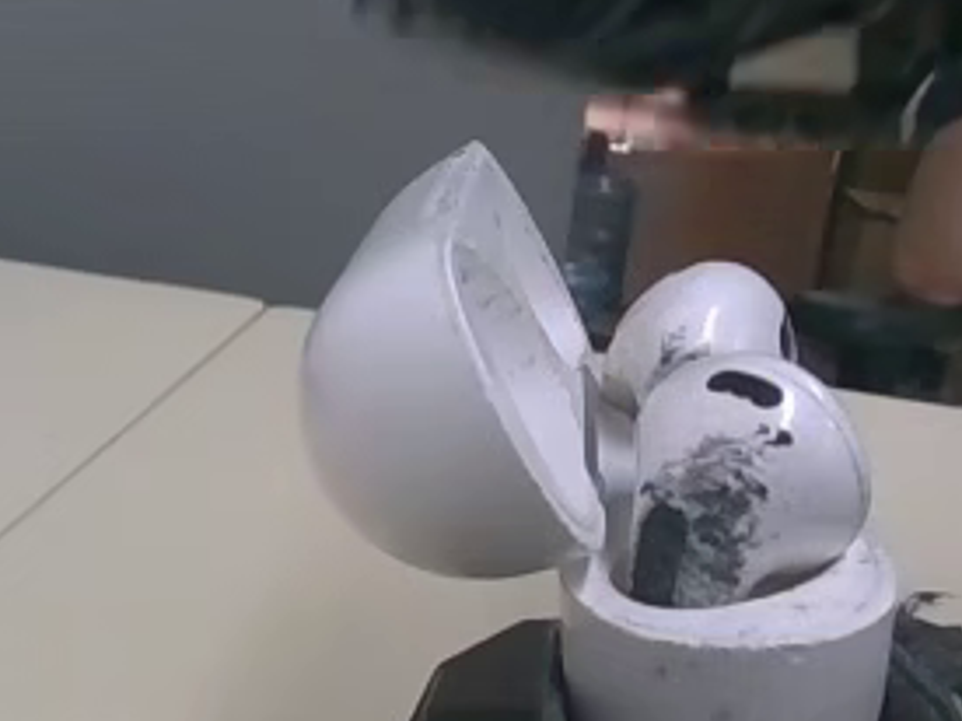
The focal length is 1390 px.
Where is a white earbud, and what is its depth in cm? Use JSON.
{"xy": [750, 456], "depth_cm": 7.9}
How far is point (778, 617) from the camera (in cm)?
7.6
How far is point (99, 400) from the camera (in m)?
0.514
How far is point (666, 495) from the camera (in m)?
0.079
